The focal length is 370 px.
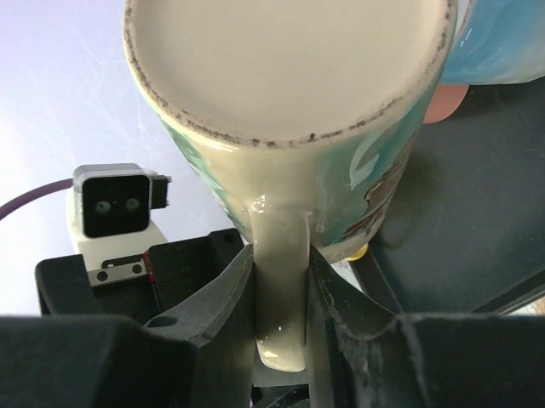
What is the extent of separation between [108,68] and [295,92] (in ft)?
1.826

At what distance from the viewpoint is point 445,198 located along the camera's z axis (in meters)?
0.305

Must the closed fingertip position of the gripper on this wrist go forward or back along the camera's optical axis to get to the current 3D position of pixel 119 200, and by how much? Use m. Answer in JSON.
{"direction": "forward", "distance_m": 0.084}

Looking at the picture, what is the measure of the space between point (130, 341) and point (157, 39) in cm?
6.6

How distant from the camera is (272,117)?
7.3 cm

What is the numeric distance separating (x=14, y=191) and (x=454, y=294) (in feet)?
1.927

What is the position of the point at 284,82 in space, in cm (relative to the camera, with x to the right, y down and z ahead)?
(0.3, -2.5, 7.5)

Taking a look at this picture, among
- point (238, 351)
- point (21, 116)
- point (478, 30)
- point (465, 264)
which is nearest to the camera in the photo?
point (238, 351)

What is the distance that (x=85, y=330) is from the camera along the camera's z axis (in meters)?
0.033

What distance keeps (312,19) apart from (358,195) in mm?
50

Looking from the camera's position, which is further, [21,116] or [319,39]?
[21,116]

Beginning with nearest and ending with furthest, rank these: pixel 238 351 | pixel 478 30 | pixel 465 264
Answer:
pixel 238 351, pixel 478 30, pixel 465 264

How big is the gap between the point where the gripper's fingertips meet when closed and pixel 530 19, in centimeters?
16.0

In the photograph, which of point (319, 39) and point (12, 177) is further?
point (12, 177)

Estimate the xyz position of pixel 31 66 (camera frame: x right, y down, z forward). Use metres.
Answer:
(-0.327, -0.187, 0.507)

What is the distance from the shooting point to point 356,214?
12.2cm

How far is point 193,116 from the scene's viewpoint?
74mm

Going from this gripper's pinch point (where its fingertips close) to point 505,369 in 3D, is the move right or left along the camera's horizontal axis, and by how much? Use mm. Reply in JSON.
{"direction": "right", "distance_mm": 16}

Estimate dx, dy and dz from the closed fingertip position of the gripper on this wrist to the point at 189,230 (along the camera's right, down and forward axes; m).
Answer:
(-0.152, 0.028, 0.514)

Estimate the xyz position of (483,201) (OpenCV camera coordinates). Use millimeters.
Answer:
(159, -2, 272)

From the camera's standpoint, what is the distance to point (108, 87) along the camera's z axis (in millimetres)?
550

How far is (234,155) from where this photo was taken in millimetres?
76

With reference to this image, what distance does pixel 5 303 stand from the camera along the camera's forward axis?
580mm

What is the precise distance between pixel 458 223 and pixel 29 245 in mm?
594

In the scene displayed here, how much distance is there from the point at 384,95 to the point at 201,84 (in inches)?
1.47

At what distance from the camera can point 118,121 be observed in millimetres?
569

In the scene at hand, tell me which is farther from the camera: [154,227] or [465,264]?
[465,264]
